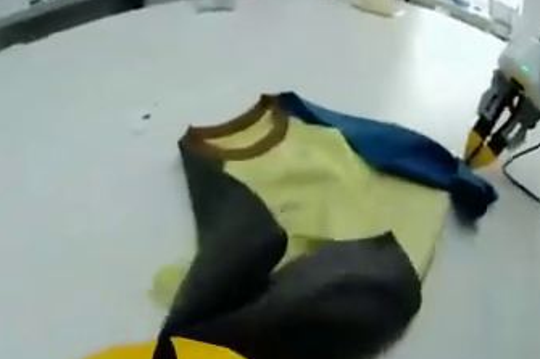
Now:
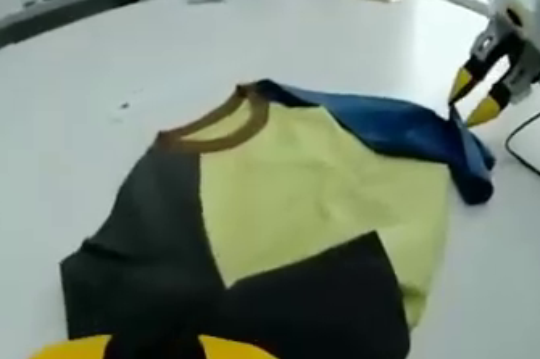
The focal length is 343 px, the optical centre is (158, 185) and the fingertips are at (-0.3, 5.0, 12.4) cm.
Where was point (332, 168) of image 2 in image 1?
[345, 185]
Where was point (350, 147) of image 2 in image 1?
[360, 167]
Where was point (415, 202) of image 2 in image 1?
[416, 222]
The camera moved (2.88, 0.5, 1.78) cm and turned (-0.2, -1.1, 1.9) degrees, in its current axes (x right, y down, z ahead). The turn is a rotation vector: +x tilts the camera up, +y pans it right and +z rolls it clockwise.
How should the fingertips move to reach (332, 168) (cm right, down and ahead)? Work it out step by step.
Same point in image 1: (345, 185)
Lens distortion: too large to triangulate
Depth by eye ~ 26.4 cm
Right of the camera ~ 14.8 cm
Down from the camera ~ -1.5 cm
From the fingertips = (right, down, depth) - fingertips = (14.8, -1.5, 26.4) - (-0.3, 5.0, 12.4) = (15.1, -6.5, 14.0) cm
Between the fingers? no
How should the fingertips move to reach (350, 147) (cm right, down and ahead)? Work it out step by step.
Same point in image 1: (360, 167)
Lens distortion: too large to triangulate
Depth by eye ~ 28.3 cm
Right of the camera ~ 18.0 cm
Down from the camera ~ -3.6 cm
From the fingertips = (right, down, depth) - fingertips = (18.0, -3.6, 28.3) - (-0.3, 5.0, 12.4) = (18.3, -8.6, 15.9) cm
Between the fingers? no
